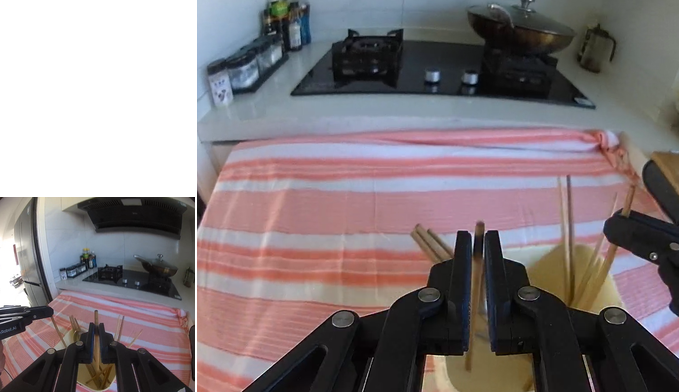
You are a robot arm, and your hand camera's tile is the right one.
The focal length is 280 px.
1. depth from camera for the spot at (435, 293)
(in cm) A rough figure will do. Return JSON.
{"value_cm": 8}
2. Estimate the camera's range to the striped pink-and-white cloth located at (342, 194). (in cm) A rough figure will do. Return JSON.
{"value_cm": 43}
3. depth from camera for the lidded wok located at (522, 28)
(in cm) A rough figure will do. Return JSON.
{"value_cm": 53}
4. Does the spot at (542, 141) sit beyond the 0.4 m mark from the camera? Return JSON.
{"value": true}
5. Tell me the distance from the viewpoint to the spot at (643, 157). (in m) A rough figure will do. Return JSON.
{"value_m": 0.48}
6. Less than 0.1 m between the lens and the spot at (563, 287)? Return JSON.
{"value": false}
